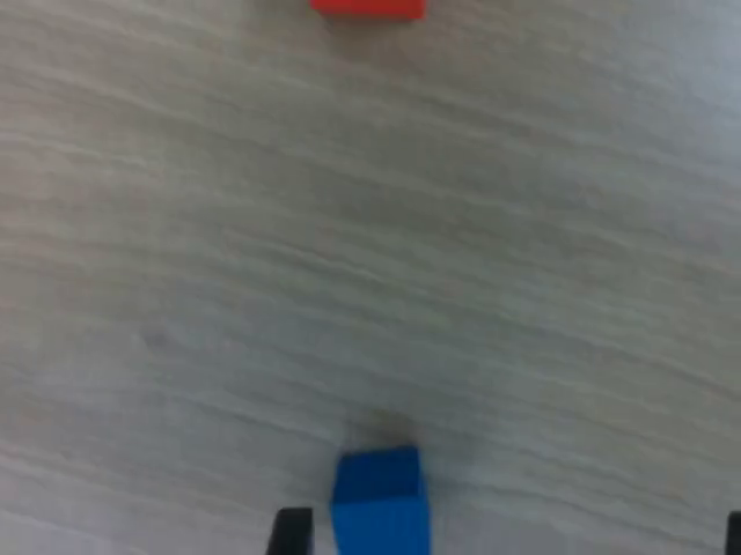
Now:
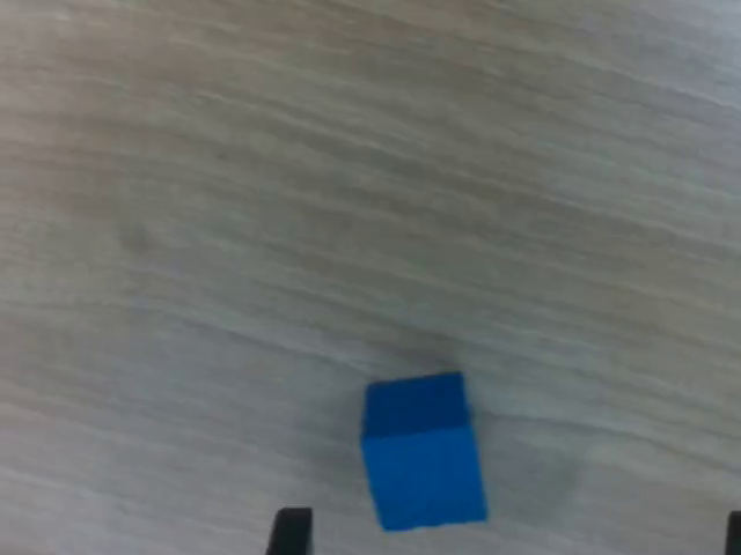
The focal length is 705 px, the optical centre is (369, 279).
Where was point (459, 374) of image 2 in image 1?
[414, 448]
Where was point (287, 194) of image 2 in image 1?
[280, 305]
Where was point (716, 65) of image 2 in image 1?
[616, 217]
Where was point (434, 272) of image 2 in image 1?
[398, 367]
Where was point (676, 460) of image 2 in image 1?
[595, 521]
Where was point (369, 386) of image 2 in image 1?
[341, 457]
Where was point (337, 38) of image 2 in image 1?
[322, 190]
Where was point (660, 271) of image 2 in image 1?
[578, 370]
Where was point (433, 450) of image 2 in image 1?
[393, 517]
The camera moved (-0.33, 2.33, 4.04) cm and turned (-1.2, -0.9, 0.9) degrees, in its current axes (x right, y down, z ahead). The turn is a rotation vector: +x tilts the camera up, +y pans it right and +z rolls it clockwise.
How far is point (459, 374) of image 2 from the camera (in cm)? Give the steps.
In image 1: (414, 448)
Lens distortion: small
With the camera's turn undone = (414, 448) rotated by (1.2, 0.9, -0.9) degrees = (427, 432)
Disparity in y = 432 - 374 = 58 px
Pixels from centre = 432 - 279 = 153 px
Depth = (focal length * move down - pixels from centre * move ahead) / disparity = (705 * 2.33 - 153 * 4.04) / 58 = (1642.65 - 618.12) / 58 = 1024.53 / 58 = 17.7 cm
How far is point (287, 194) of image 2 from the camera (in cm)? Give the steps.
In image 1: (280, 305)
Lens distortion: small
With the camera's turn undone = (280, 305) rotated by (1.2, 0.9, -0.9) degrees = (292, 291)
Disparity in y = 291 - 194 = 97 px
Pixels from centre = 291 - 279 = 12 px
Depth = (focal length * move down - pixels from centre * move ahead) / disparity = (705 * 2.33 - 12 * 4.04) / 97 = (1642.65 - 48.48) / 97 = 1594.17 / 97 = 16.4 cm
